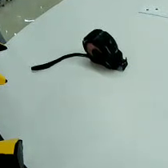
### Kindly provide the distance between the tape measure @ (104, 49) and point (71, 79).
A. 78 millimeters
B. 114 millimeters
B.

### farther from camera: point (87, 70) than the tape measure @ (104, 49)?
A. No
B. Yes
B.

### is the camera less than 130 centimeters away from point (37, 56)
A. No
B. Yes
B.

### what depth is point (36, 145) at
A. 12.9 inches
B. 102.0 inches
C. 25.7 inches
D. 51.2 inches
A.

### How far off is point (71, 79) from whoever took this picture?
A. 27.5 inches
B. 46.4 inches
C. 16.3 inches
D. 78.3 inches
C.

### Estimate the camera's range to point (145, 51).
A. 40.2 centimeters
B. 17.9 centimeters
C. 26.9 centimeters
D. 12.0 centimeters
A.

